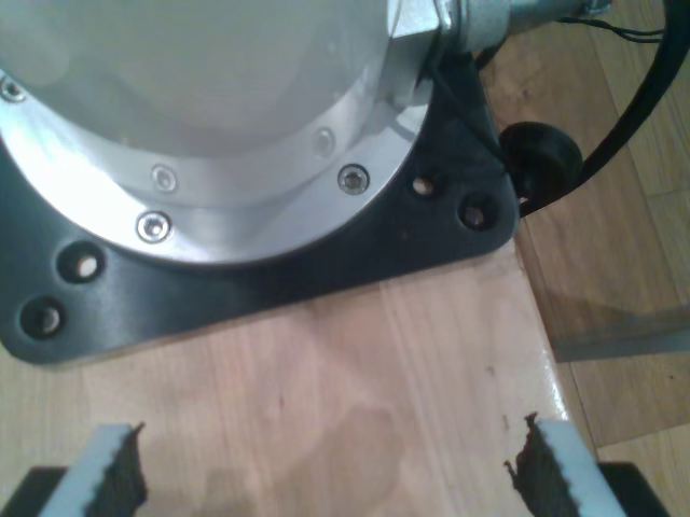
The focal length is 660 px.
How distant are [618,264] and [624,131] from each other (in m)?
0.716

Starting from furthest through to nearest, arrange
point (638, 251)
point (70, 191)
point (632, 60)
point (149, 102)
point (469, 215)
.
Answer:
point (632, 60) > point (638, 251) > point (469, 215) > point (70, 191) > point (149, 102)

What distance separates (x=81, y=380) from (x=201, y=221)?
60mm

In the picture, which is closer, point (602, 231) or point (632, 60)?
point (602, 231)

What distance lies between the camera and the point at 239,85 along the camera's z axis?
8.8 cm

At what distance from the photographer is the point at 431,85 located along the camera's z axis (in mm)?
157

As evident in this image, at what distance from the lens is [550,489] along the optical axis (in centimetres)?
11.0

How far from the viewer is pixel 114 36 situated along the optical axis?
0.239ft

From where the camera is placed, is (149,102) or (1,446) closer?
(149,102)

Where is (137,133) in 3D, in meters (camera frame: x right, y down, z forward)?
(-0.032, -0.020, 0.100)

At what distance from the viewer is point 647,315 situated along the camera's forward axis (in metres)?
0.961

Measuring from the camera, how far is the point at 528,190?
193 millimetres

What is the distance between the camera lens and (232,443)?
0.585ft

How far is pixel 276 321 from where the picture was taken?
18.4 centimetres

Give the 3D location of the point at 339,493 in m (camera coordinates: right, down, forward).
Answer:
(-0.002, 0.062, 0.178)

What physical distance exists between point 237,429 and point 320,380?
0.026 meters

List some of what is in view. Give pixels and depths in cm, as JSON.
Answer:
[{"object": "wooden tabletop", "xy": [356, 367], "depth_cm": 18.4}]

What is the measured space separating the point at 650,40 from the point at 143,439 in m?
1.116
